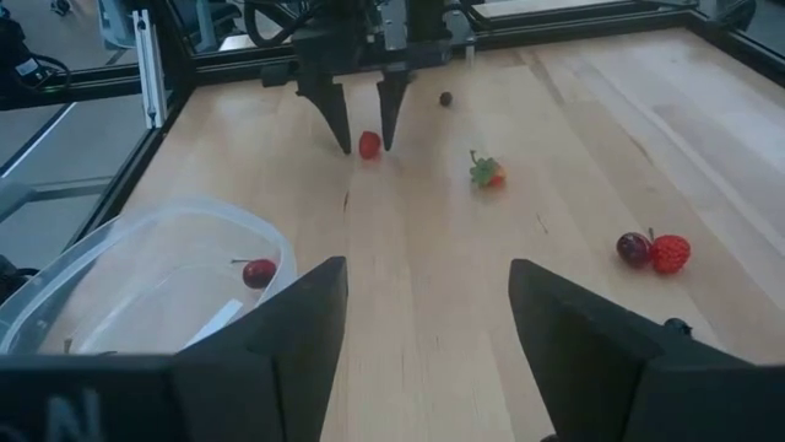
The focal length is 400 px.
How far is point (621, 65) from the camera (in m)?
0.510
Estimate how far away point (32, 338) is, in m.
0.282
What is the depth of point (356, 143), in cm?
44.8
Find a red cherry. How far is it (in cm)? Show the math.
Position in the image: (260, 269)
Endpoints: (243, 274), (274, 274)
Size in the image = 274 - 243 = 31 px
Real size ≈ 2.4 cm
Depth = focal length * real size / size in the image = 400 * 2.4 / 31 = 31.0 cm
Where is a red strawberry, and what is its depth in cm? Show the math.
Position in the image: (669, 246)
Endpoints: (670, 235), (670, 273)
Size in the image = 273 - 235 = 38 px
Real size ≈ 2.7 cm
Depth = focal length * real size / size in the image = 400 * 2.7 / 38 = 28.4 cm
